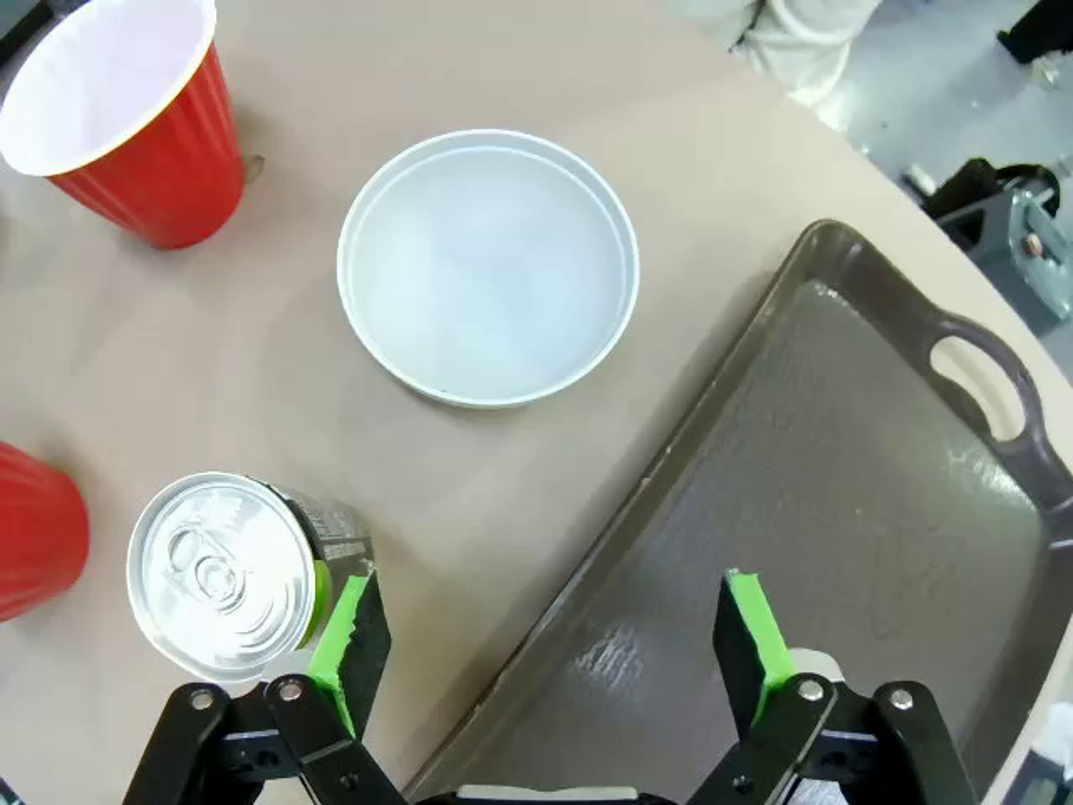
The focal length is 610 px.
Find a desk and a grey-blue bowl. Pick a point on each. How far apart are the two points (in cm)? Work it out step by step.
Desk: pixel (220, 378), depth ≈ 24.5 cm
Grey-blue bowl: pixel (488, 270), depth ≈ 26.6 cm
Offset across the image ≈ 12.9 cm
Depth offset = 26.6 − 24.5 = 2.1 cm
Total distance = √(offset across the image² + depth offset²) = √(12.9² + 2.1²) = 13.1 cm
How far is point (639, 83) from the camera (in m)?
0.300
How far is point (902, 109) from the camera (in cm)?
122.9
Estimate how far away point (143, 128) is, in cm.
15.2
